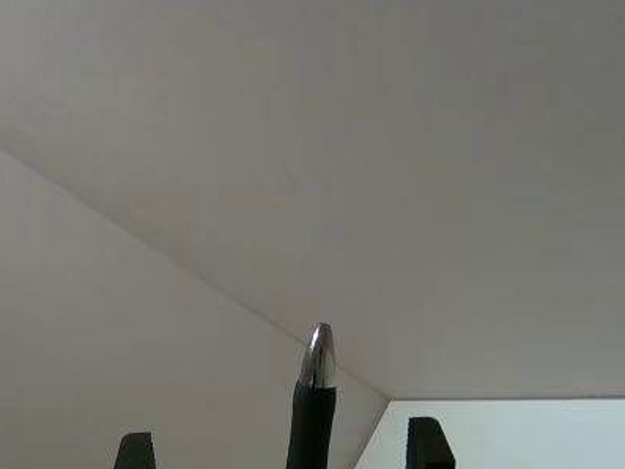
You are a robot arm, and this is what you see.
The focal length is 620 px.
Question: How much distance separates the camera from the point at (21, 336) (m)?
Answer: 0.760

Question: From the viewpoint of this shot, is the point at (145, 376) under 0.55 metres away? (Y/N)
Answer: N.

Question: Less than 0.4 metres between the lens and the point at (96, 200)? (Y/N)
Answer: N.

